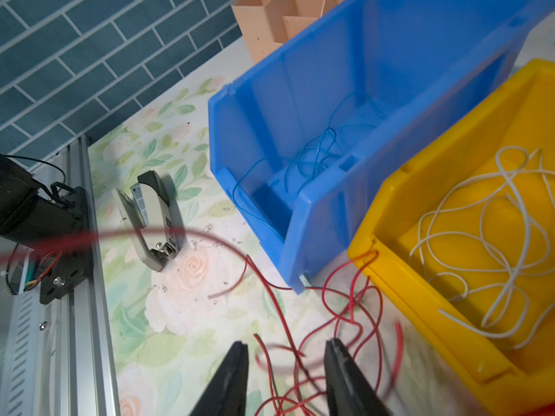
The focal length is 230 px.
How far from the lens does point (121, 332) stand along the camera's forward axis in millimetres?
249

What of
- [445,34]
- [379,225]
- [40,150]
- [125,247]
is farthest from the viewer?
[40,150]

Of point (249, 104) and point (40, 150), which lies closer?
point (249, 104)

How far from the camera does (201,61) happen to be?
1.967 feet

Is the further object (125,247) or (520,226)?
(125,247)

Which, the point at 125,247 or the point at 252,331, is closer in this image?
the point at 252,331

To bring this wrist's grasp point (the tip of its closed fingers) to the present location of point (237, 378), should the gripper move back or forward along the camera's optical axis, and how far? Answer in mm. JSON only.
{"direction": "back", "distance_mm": 22}

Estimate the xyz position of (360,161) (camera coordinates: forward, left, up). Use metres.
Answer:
(0.127, -0.045, 0.023)

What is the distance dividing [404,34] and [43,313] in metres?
0.508

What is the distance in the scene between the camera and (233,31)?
60.3 cm

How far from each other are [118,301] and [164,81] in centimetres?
50.2

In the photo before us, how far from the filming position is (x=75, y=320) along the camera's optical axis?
0.279 metres

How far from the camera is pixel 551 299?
0.512ft

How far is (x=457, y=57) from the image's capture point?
203mm

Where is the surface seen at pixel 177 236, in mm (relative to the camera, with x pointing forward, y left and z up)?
(295, 126, -35)

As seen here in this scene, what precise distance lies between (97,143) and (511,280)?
0.671 m

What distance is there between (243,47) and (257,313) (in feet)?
1.723

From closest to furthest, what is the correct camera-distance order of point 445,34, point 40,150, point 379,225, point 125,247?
point 379,225
point 445,34
point 125,247
point 40,150

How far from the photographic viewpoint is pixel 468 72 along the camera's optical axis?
136 millimetres

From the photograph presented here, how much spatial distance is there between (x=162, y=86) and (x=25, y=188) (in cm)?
38.9

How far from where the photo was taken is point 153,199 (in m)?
0.307

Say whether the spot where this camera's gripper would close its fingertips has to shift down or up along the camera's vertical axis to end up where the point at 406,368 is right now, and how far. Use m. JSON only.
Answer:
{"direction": "down", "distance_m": 0.052}

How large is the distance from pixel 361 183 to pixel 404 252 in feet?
0.322

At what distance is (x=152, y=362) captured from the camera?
22.1 cm

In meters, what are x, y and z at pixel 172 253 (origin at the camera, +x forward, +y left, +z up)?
(0.276, 0.123, -0.051)

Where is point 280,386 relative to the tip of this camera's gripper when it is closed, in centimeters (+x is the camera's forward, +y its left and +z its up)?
(8.5, 0.0, -7.6)

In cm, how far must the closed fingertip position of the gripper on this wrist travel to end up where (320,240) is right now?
8.1
